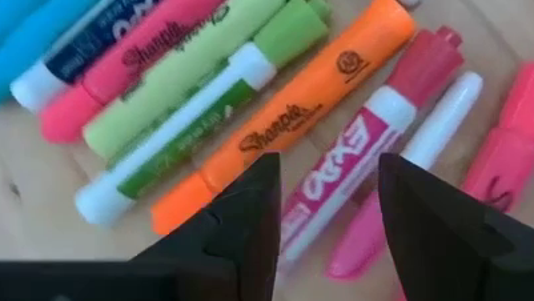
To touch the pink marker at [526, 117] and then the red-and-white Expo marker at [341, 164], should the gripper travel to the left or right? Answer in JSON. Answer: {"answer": "left"}
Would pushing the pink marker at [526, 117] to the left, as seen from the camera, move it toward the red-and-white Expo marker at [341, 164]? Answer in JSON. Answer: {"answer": "yes"}
